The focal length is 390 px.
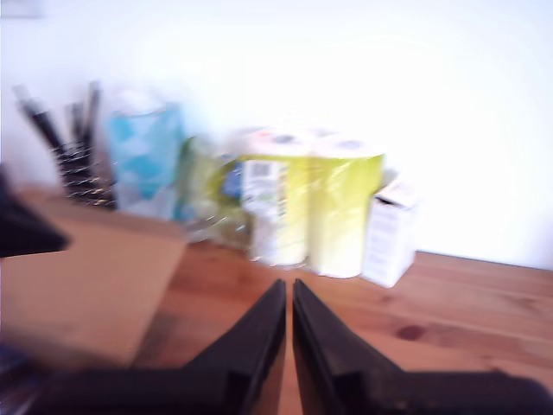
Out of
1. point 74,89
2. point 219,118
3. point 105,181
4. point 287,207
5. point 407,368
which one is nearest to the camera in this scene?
point 407,368

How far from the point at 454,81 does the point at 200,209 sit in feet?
1.57

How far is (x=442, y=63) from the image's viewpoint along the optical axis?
1.923ft

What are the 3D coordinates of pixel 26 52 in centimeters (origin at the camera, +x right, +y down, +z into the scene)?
(-51.4, -31.6, 78.4)

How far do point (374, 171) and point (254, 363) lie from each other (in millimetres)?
543

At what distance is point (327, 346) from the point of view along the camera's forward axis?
8.7 cm

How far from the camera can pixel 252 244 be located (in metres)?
0.70

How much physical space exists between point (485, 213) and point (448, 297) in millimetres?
166

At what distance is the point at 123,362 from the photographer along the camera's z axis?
0.39 metres

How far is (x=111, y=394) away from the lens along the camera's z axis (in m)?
0.05

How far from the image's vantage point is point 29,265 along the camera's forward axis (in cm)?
48.4

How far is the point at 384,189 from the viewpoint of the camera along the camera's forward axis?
61.0cm

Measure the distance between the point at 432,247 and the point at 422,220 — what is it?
5.8 centimetres

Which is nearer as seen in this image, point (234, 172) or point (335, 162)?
point (335, 162)

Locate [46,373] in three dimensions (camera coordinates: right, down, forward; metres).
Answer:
(-0.263, 0.183, 0.437)

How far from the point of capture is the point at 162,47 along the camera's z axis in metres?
0.70

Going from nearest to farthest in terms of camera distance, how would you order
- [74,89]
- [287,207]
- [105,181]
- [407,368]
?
[407,368]
[287,207]
[74,89]
[105,181]

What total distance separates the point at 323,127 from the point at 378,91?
0.11 m

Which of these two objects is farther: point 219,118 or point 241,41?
point 219,118

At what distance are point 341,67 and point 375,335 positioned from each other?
1.352 feet

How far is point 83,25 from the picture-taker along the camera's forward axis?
72.7 cm

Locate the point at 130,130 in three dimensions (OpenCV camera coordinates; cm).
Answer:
(-25.7, -13.5, 66.7)

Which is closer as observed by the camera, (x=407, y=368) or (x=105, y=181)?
(x=407, y=368)
